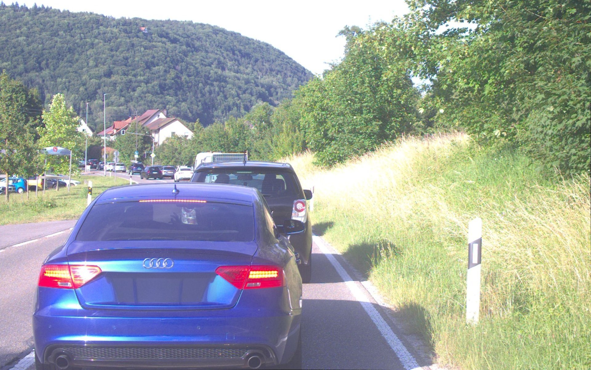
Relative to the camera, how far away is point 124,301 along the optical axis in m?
6.54

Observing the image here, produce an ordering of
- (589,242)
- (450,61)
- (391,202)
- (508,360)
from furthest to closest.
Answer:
(391,202), (450,61), (589,242), (508,360)

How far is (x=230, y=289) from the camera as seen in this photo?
6472mm

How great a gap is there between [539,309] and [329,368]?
3182mm

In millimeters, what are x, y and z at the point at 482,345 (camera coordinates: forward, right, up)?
(8177, 1466, -1265)

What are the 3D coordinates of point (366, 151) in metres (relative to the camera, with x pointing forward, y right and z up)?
(57.84, 4.01, 1.60)

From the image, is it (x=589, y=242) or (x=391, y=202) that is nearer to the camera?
(x=589, y=242)

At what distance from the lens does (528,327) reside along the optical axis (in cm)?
918

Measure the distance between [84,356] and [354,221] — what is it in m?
19.6

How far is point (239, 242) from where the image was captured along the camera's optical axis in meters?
6.57

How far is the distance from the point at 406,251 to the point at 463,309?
5782mm

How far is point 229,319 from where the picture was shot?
6.43 meters

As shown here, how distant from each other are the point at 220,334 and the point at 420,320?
14.8ft

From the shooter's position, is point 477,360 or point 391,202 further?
point 391,202

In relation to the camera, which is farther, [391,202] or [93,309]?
[391,202]

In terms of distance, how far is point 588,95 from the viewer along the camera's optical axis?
18.5 metres

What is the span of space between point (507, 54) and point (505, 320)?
52.1 feet

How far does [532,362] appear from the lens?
24.7 ft

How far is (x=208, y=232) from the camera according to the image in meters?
6.48

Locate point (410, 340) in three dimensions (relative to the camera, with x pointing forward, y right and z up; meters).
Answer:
(9.58, 1.06, -1.44)

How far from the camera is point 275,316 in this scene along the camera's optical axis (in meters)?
6.54

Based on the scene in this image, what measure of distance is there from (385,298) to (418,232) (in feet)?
24.5

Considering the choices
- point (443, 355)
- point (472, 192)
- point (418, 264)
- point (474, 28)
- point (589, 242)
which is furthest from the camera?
point (474, 28)
